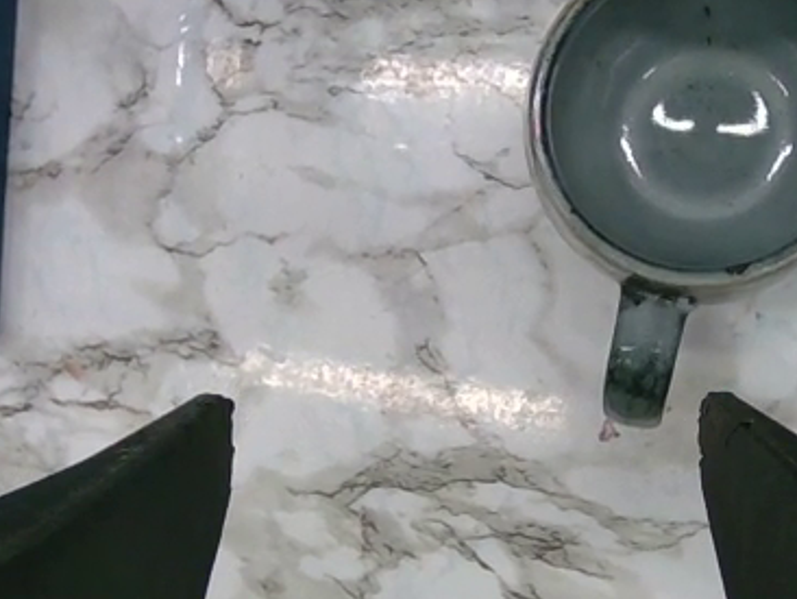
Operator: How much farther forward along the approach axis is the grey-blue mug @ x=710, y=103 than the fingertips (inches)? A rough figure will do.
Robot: Approx. 6 in.
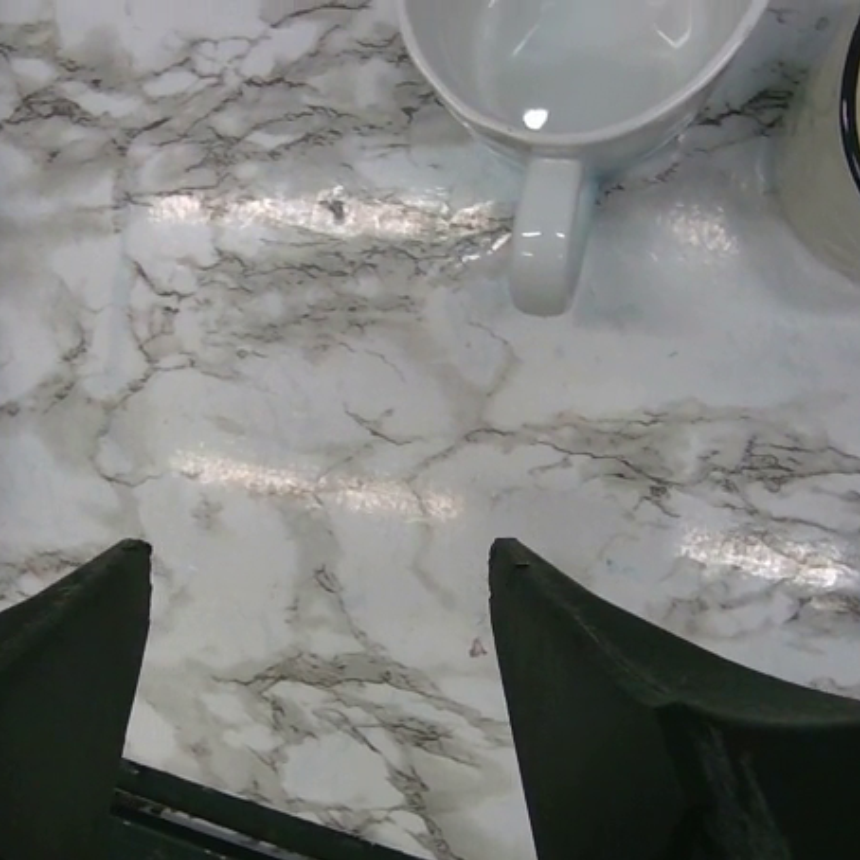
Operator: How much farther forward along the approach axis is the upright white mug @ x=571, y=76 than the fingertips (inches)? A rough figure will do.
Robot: Approx. 7 in.
